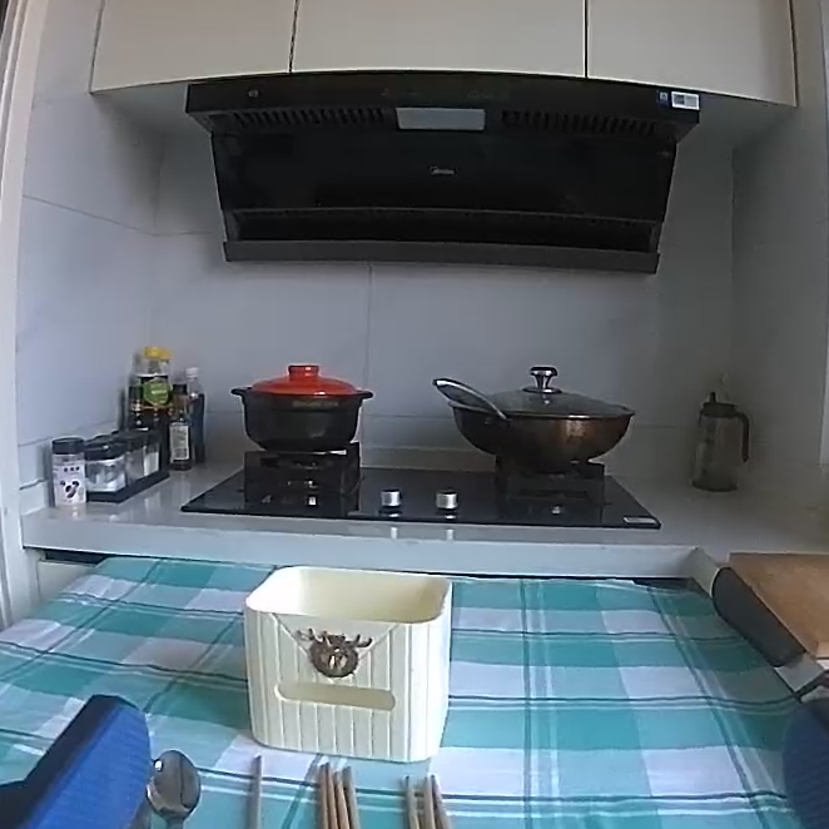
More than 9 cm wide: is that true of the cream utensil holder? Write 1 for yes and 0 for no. 1
